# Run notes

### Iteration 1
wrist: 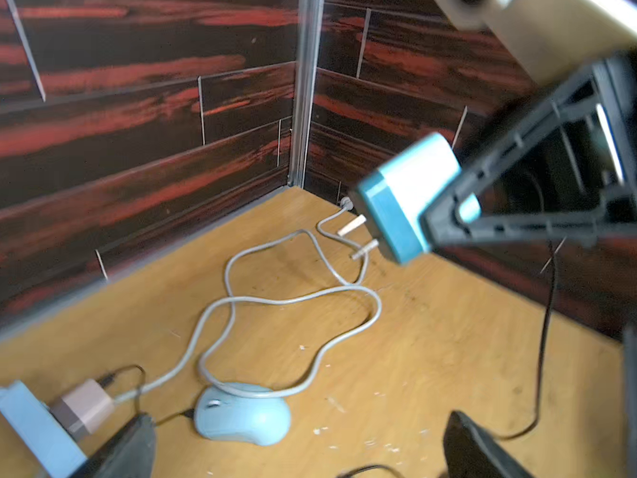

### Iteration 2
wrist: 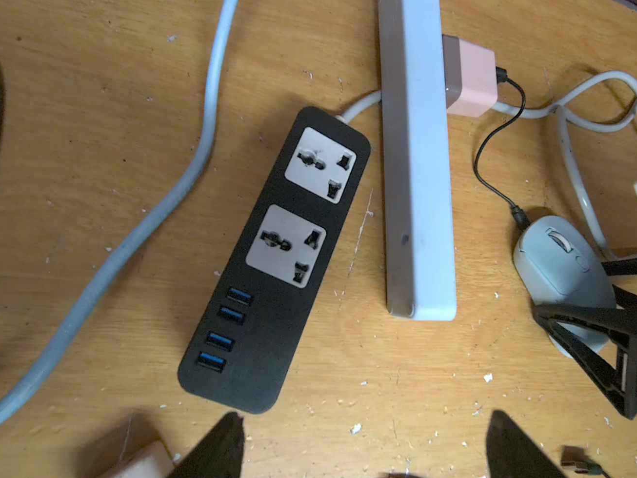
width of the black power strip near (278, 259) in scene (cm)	4.8
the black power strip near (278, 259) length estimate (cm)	15.7

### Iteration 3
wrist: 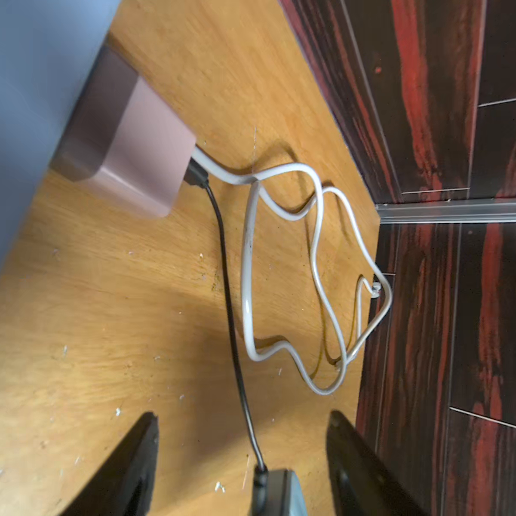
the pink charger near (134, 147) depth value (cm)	10.5
